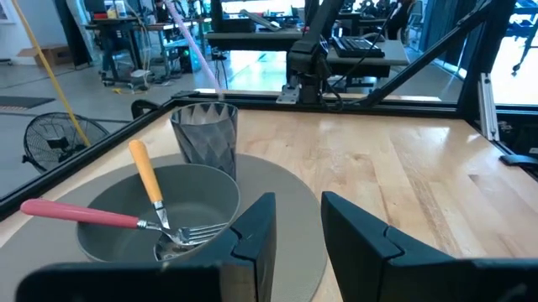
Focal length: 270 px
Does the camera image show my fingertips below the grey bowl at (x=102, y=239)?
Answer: No.
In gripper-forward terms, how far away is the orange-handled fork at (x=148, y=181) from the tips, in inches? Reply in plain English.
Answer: To be level with the orange-handled fork at (x=148, y=181), the gripper must still advance 8 inches.
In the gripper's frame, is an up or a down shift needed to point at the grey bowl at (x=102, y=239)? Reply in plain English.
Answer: In the gripper's frame, the vertical direction toward the grey bowl at (x=102, y=239) is down.
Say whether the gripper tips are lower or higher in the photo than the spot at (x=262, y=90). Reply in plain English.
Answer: In the photo, the gripper tips appear lower than the spot at (x=262, y=90).
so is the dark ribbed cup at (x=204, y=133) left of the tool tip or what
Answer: yes
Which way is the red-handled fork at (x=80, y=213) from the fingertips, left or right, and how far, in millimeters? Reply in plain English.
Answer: Laterally, the red-handled fork at (x=80, y=213) lies away from the gripper tips by 197 millimeters to the left.
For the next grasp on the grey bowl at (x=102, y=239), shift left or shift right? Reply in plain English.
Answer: With respect to the fingers, the grey bowl at (x=102, y=239) is located on the left.
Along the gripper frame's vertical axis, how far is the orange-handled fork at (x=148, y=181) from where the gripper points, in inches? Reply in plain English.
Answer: The gripper's vertical error to the orange-handled fork at (x=148, y=181), expressed in its own frame, is 4 inches down.
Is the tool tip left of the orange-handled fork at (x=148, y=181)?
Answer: no
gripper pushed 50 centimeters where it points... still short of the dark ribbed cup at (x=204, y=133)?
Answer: no
